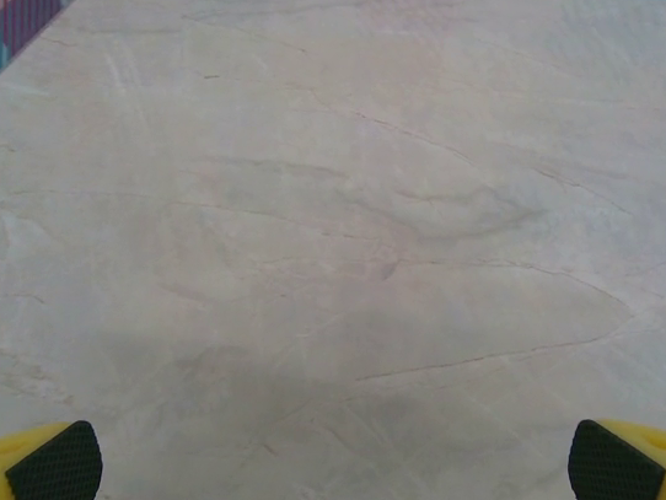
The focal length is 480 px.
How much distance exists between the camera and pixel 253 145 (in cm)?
26.3

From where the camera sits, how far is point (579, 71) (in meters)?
0.303

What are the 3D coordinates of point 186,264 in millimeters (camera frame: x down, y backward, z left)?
(7, -214, 65)

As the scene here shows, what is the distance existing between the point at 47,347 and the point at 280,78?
20.1 centimetres

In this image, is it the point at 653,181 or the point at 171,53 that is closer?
the point at 653,181

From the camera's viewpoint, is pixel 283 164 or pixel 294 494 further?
pixel 283 164

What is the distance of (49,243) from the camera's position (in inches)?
8.73

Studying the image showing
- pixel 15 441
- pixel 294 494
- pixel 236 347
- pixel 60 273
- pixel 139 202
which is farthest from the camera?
pixel 139 202

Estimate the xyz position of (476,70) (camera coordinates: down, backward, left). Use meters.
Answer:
(-0.112, -0.305, -0.089)

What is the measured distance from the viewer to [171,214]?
9.15 inches

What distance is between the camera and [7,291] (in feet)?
0.674

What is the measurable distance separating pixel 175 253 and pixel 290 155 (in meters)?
0.082

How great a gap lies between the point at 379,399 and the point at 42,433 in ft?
0.389

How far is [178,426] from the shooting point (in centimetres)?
17.0

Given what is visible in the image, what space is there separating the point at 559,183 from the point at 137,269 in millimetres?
209

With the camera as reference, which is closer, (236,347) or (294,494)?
(294,494)

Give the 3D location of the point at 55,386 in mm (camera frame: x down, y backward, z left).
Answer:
(52, -179, 105)

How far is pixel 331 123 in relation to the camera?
274 millimetres

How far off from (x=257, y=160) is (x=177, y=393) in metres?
0.129

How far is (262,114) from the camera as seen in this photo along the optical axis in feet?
0.913

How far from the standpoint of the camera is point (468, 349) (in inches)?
7.43

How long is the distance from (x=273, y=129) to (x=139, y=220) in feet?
0.293

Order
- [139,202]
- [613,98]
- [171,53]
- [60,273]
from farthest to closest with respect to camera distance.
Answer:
[171,53]
[613,98]
[139,202]
[60,273]
